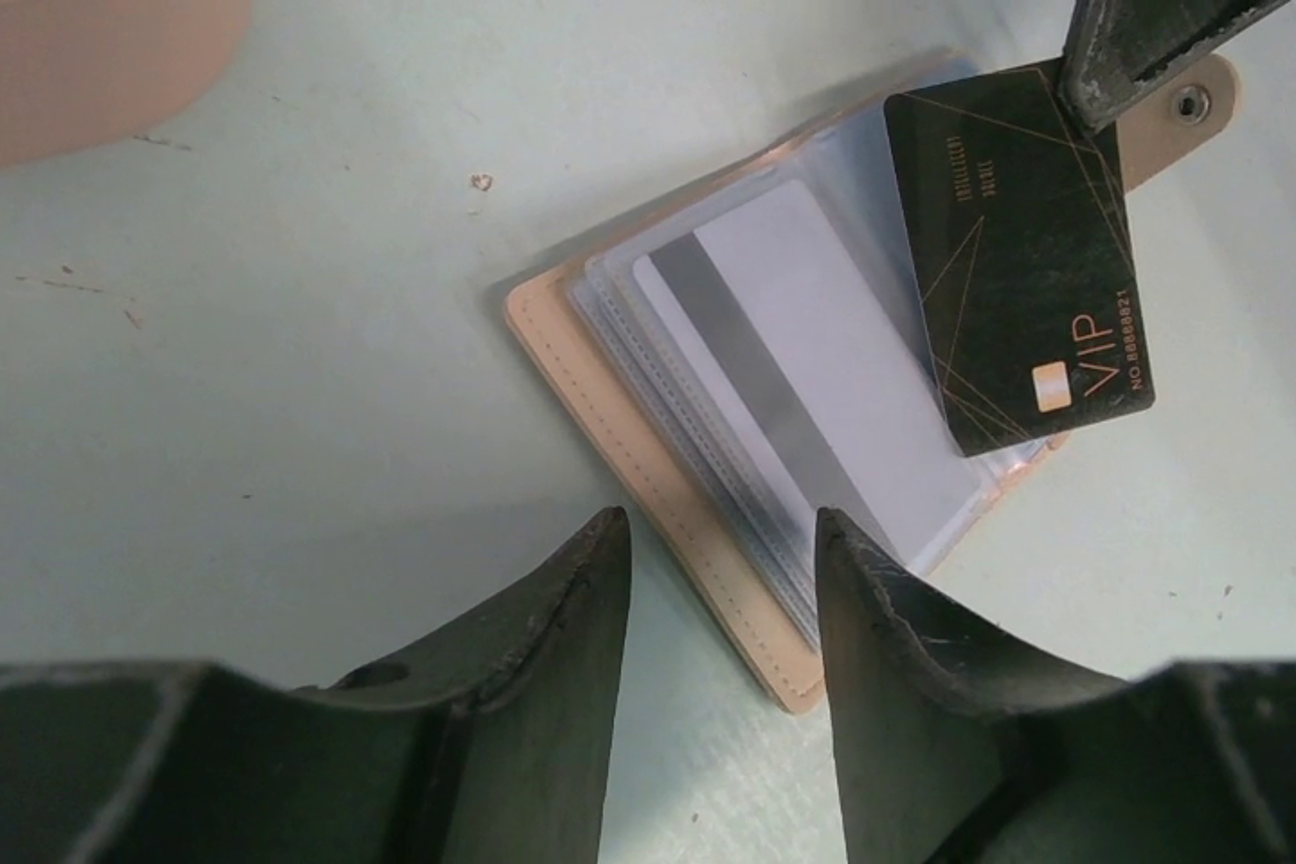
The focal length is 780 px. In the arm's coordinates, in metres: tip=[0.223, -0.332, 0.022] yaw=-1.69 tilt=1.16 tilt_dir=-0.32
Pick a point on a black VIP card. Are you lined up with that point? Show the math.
Black VIP card: at (1008, 175)
Going straight down, the gripper lands at: (700, 532)
Error right in the picture ~ 0.065 m
Error up in the picture ~ 0.082 m
Picture right, in the arm's axes = (cos(yaw), sin(yaw)) = (cos(-1.69), sin(-1.69)) = (-0.119, -0.993)
Picture up, in the arm's axes = (-sin(yaw), cos(yaw)) = (0.993, -0.119)
Move = error right * picture right + error up * picture up = 0.065 * (-0.119, -0.993) + 0.082 * (0.993, -0.119) = (0.074, -0.074) m
Goal = tip + move = (0.223, -0.332) + (0.074, -0.074) = (0.297, -0.406) m
Length of the move = sqrt(0.074**2 + (-0.074)**2) = 0.105 m
Lined up (within 0.02 m)? 0.105 >= 0.02, so no
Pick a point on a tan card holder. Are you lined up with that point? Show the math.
Tan card holder: at (1161, 134)
Going straight down, the gripper lands at: (700, 532)
Error right in the picture ~ 0.121 m
Error up in the picture ~ 0.109 m
Picture right, in the arm's axes = (cos(yaw), sin(yaw)) = (cos(-1.69), sin(-1.69)) = (-0.119, -0.993)
Picture up, in the arm's axes = (-sin(yaw), cos(yaw)) = (0.993, -0.119)
Move = error right * picture right + error up * picture up = 0.121 * (-0.119, -0.993) + 0.109 * (0.993, -0.119) = (0.094, -0.133) m
Goal = tip + move = (0.223, -0.332) + (0.094, -0.133) = (0.317, -0.465) m
Length of the move = sqrt(0.094**2 + (-0.133)**2) = 0.163 m
Lined up (within 0.02 m)? 0.163 >= 0.02, so no
